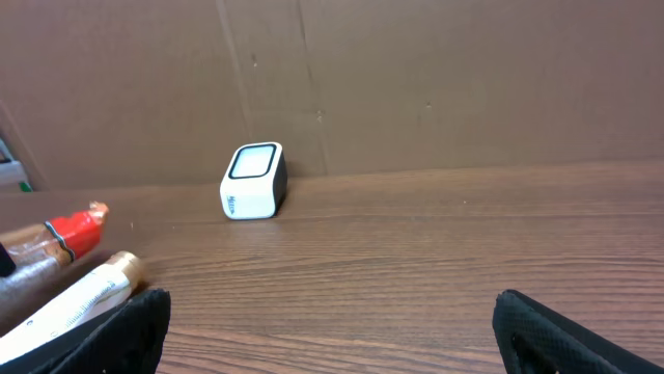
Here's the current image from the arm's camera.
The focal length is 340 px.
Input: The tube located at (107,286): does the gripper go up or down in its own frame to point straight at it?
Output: down
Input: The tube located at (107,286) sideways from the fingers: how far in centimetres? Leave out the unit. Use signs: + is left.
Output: +25
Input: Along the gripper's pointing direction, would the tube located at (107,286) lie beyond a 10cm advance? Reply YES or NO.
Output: YES.
